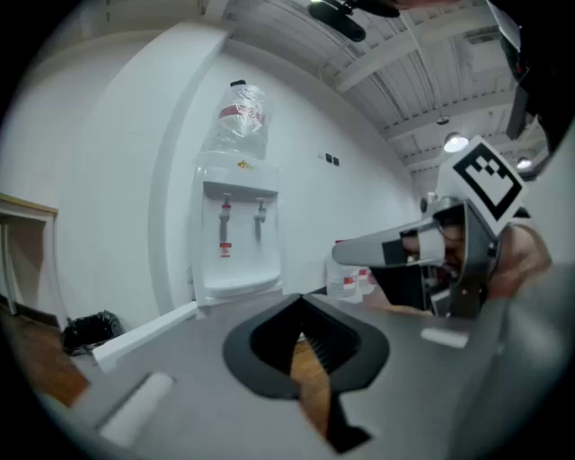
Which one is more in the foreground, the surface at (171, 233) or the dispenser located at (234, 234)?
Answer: the dispenser located at (234, 234)
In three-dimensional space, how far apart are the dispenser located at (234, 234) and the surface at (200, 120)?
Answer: about 89.8 centimetres
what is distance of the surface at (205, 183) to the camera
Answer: about 32.6 centimetres
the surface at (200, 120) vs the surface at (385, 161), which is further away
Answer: the surface at (385, 161)
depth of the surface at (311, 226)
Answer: about 107.9 centimetres
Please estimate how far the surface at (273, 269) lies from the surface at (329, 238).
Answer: about 83.4 centimetres
